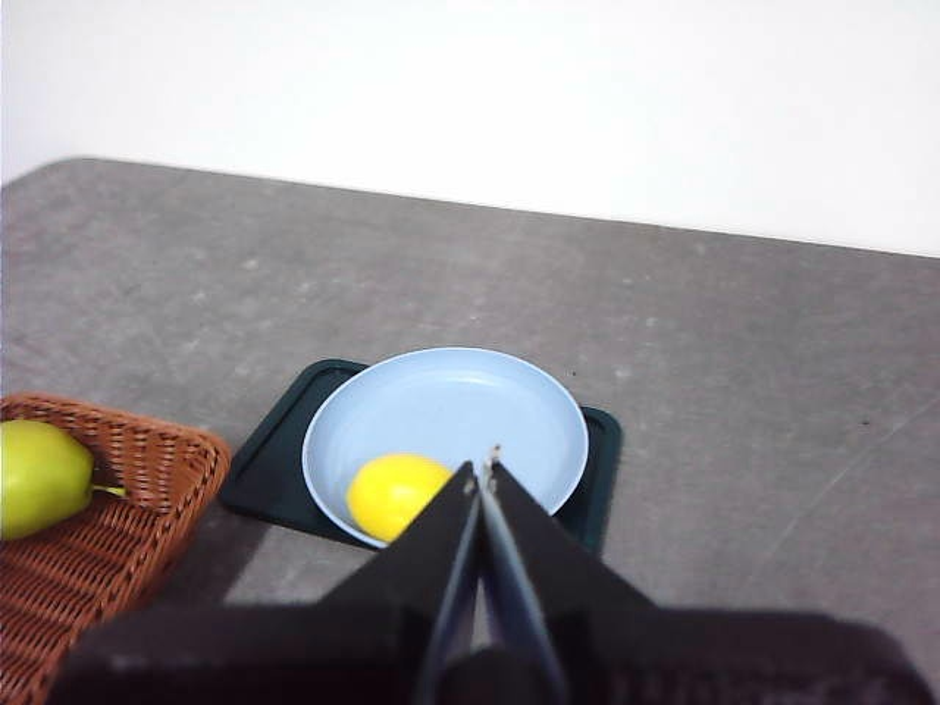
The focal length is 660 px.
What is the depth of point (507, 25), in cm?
70.3
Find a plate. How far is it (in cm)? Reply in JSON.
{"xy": [457, 404], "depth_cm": 52.0}
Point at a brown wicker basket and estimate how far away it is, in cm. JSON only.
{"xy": [88, 545], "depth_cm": 42.1}
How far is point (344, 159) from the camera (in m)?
0.847
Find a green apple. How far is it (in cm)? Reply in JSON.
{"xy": [43, 473], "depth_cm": 40.3}
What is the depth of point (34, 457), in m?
0.404
